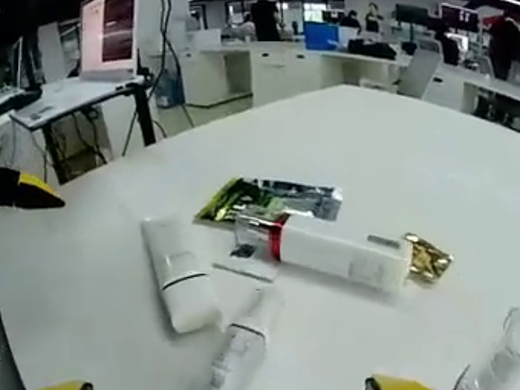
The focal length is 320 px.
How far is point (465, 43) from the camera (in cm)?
303.4
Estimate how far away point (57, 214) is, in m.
0.443
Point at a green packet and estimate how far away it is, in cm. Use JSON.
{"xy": [280, 196], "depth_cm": 41.0}
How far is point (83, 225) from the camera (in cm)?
40.8
